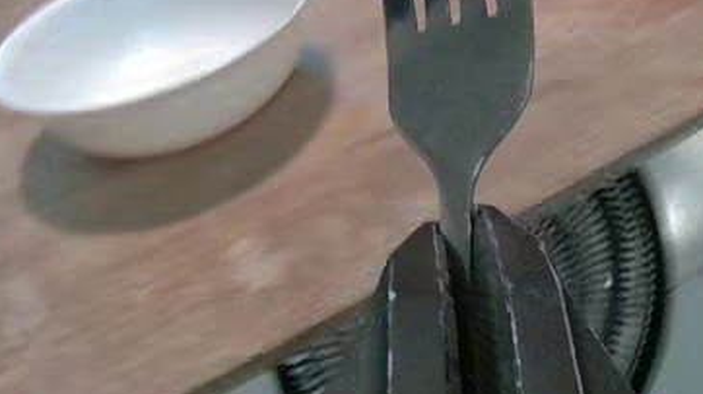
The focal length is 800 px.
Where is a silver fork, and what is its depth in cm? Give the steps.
Position in the image: (461, 74)
Edges: (388, 25), (531, 11)
Apparent size = √((531 − 388)² + (25 − 11)²) = 144 px
Real size ≈ 2.3 cm
Distance = focal length × real size / apparent size = 800 × 2.3 / 144 = 12.8 cm
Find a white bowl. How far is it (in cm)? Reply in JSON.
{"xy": [164, 49], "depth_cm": 41.2}
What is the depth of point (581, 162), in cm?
29.5
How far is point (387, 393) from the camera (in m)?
0.07
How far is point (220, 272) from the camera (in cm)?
28.5
